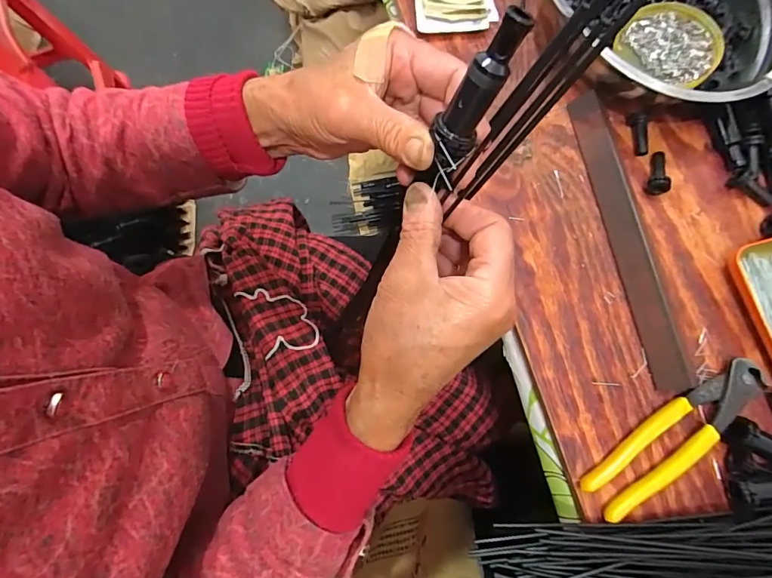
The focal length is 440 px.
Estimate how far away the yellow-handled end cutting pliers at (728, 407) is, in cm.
33.2
